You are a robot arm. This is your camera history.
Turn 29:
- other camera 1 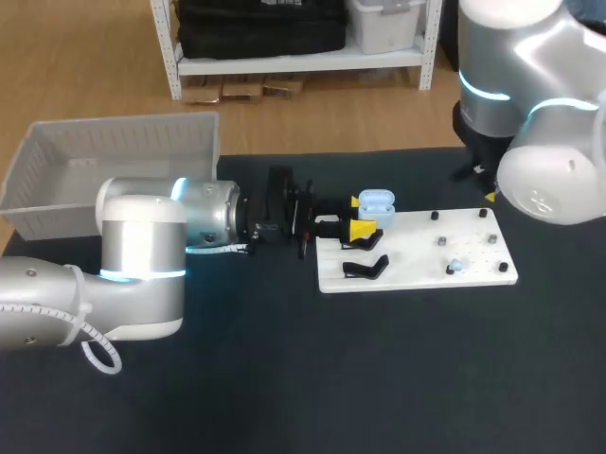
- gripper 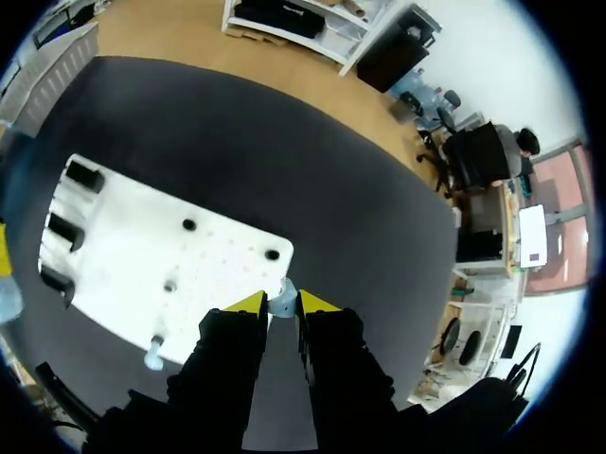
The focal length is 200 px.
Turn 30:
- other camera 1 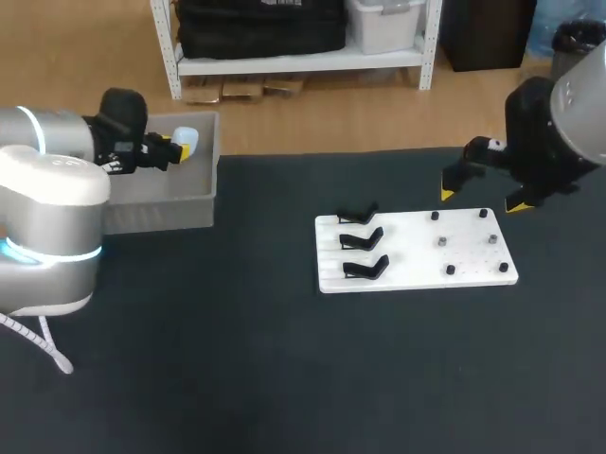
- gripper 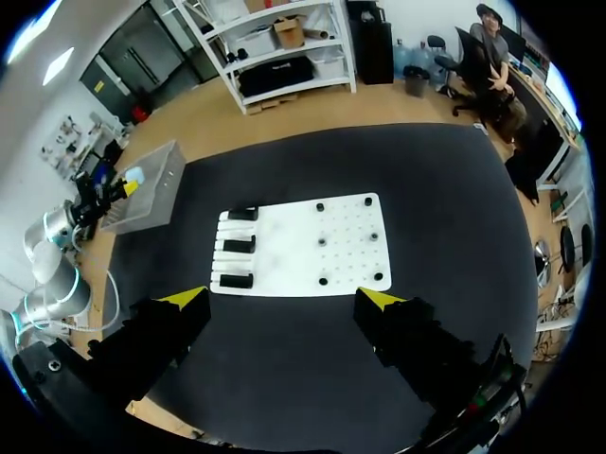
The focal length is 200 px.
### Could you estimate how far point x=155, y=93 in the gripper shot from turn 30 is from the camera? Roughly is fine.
~104 inches.

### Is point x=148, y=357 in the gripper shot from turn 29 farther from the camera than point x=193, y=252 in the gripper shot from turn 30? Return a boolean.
False

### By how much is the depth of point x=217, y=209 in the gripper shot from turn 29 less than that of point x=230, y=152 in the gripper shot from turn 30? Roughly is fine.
11 inches.

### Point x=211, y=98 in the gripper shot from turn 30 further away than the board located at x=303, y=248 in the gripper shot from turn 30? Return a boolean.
True

